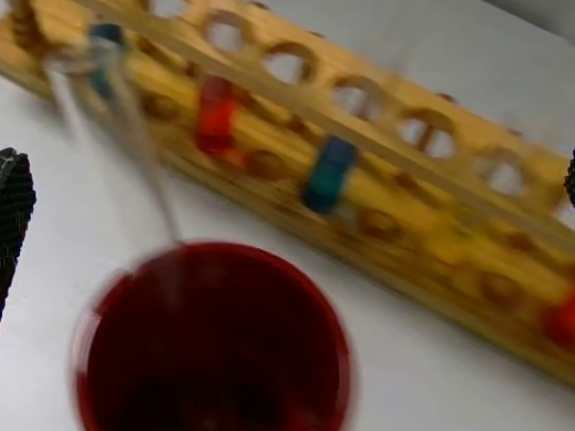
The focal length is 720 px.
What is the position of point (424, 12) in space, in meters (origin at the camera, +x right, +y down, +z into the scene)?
(0.082, -0.122, 0.436)

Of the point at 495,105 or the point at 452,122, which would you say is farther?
the point at 495,105

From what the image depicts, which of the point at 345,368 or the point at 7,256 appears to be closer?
the point at 7,256

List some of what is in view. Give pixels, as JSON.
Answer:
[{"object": "empty clear tube", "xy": [117, 142]}]

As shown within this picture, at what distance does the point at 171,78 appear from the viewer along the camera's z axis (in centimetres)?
35.3

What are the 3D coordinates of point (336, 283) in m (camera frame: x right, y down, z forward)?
(0.021, 0.030, 0.328)

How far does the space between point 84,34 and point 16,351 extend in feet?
0.531

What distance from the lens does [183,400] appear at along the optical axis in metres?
0.273

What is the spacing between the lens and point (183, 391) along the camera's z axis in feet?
0.901

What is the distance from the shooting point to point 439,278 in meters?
0.322

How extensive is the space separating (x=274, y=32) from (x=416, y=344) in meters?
0.146

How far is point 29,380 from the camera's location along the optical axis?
0.280 meters

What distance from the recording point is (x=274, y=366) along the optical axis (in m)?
0.267

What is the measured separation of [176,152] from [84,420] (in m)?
0.169

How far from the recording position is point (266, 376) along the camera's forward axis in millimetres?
274

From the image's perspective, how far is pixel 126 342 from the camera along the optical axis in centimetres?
23.5

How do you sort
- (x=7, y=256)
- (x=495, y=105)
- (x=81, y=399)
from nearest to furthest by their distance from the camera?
(x=7, y=256) → (x=81, y=399) → (x=495, y=105)

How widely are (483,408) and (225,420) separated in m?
0.111
